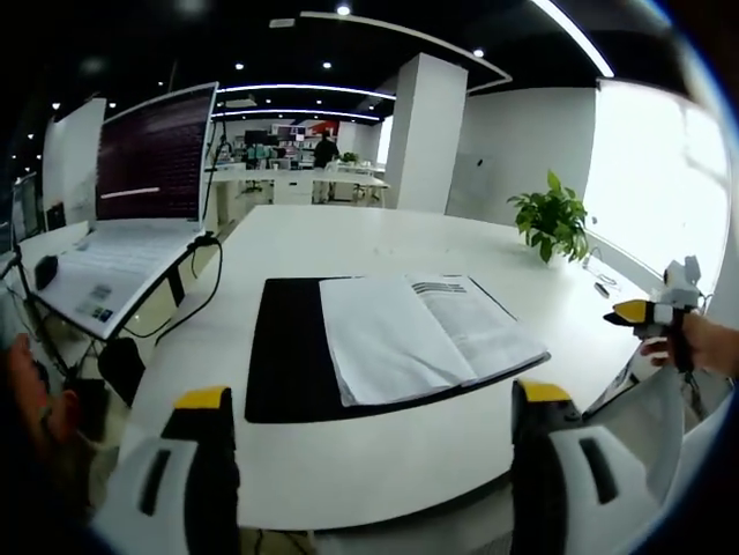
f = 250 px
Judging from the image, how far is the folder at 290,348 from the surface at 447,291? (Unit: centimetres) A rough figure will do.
34 centimetres
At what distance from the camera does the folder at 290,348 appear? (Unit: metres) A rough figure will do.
0.32 metres
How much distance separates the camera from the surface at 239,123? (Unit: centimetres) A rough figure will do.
521 centimetres
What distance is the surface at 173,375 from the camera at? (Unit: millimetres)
225 millimetres
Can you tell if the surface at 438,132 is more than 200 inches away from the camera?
no
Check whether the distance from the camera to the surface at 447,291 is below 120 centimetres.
yes
